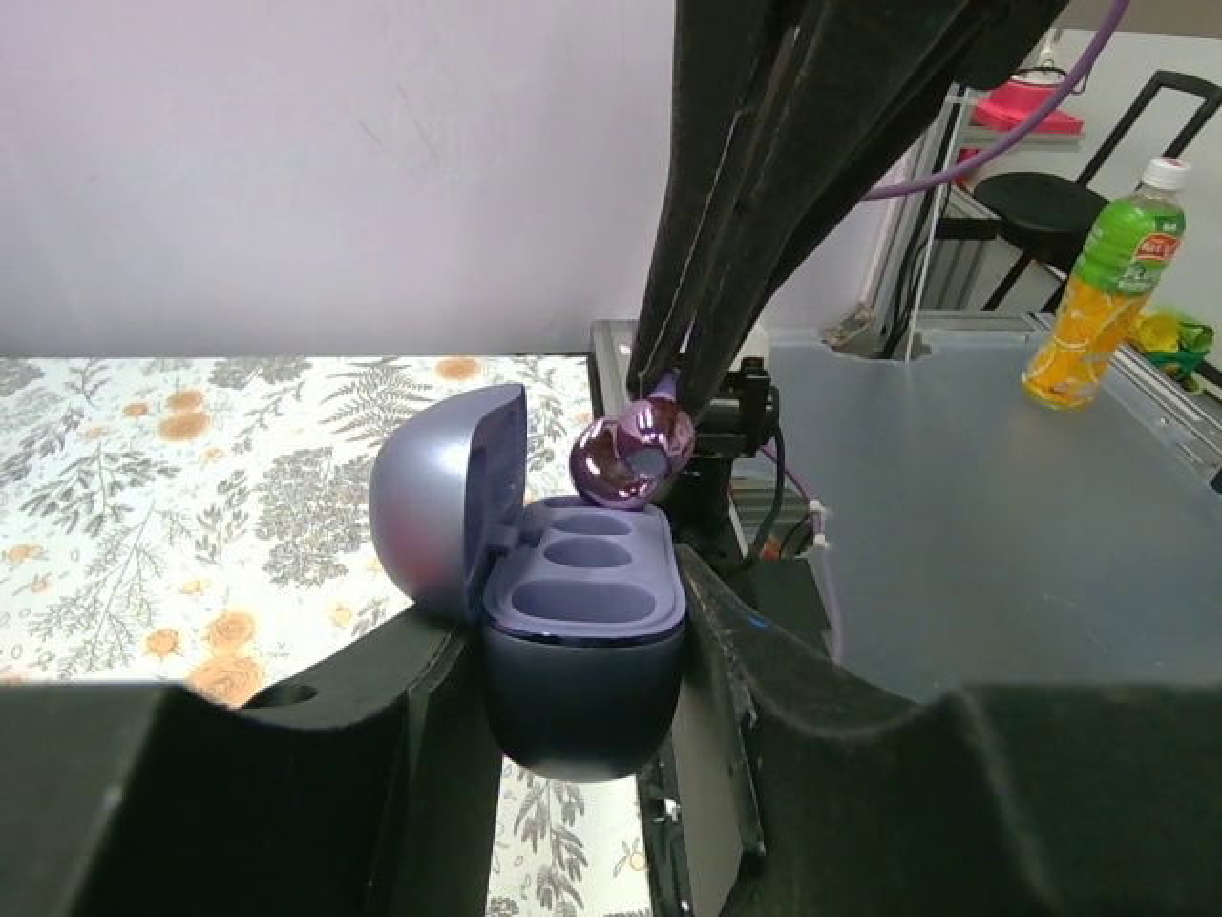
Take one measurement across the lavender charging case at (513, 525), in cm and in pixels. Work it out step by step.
Physical size ≈ 5.3 cm
Edge pixels: (434, 405), (657, 745)
Apparent size = √((657 − 434)² + (745 − 405)²) = 407 px
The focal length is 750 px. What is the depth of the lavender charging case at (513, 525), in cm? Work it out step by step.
Depth = focal length × physical size / apparent size = 750 × 5.3 / 407 = 9.8 cm
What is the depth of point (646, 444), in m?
0.116
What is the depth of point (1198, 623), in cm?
50.5
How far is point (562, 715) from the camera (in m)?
0.090
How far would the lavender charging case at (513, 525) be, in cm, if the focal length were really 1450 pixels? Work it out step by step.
Depth = focal length × physical size / apparent size = 1450 × 5.3 / 407 = 18.9 cm
